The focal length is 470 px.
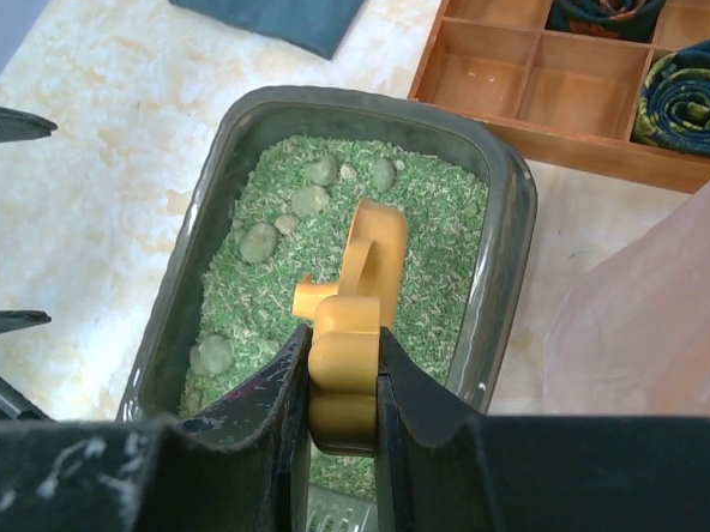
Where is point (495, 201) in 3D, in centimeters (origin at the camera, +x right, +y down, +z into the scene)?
(8.7, -4.0, 29.1)

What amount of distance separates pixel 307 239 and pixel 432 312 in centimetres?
12.3

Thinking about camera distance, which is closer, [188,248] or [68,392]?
[188,248]

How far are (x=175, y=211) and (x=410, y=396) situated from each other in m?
0.436

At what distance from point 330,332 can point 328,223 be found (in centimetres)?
29.6

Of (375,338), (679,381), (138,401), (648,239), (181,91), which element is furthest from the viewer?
(181,91)

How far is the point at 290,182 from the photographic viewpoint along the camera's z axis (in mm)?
422

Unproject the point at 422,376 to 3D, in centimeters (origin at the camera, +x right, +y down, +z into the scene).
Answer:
(1.4, 2.3, 9.9)

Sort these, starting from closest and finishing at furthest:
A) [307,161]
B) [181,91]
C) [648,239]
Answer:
[648,239], [307,161], [181,91]

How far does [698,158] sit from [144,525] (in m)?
0.405

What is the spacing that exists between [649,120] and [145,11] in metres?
0.539

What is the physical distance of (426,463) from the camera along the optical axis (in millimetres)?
60

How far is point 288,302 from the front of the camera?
0.380 m

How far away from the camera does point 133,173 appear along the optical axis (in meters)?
0.496

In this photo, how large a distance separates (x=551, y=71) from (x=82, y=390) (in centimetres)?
52.7

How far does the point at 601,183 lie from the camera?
38.8cm

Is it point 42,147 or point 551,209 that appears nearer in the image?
point 551,209

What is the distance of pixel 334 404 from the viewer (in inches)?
4.40

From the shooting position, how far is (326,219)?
41.1cm

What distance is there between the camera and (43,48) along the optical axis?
1.868 feet

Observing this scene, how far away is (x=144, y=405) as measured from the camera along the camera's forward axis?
0.344 m

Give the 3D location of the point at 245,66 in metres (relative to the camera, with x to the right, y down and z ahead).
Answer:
(-0.116, -0.211, 0.496)

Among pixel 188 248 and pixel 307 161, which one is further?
pixel 307 161
